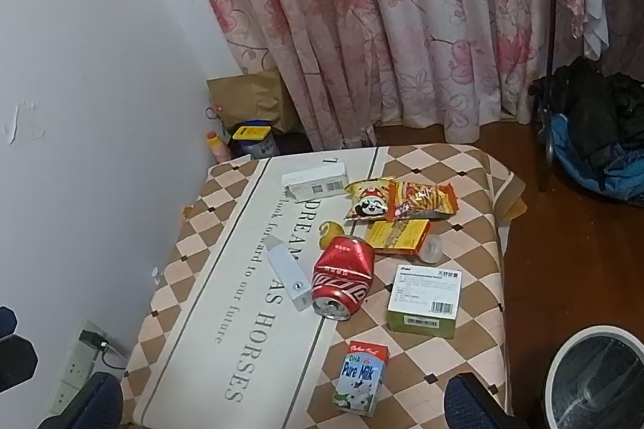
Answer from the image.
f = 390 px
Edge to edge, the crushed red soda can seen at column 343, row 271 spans 78mm.
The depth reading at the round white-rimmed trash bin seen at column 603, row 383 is 557mm.
